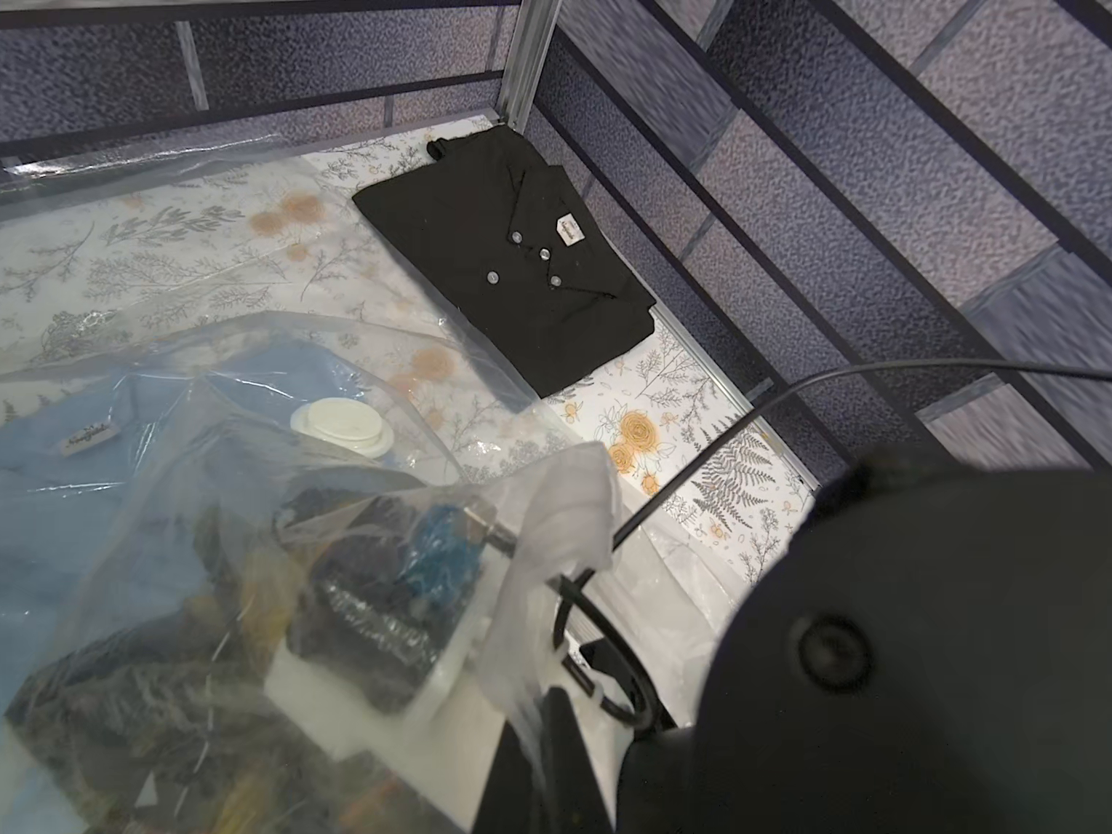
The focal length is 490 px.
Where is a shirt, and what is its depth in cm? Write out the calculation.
Location: (484, 216)
Opposite edges: (434, 163), (621, 353)
Span in the image = sqrt((621 - 434)^2 + (353 - 163)^2) = 267 px
Physical span: about 28.5 cm
Distance = focal length * physical span / span in the image = 490 * 28.5 / 267 = 52.3 cm
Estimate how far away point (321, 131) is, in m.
0.546
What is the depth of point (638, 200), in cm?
63.7
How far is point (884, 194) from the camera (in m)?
0.452
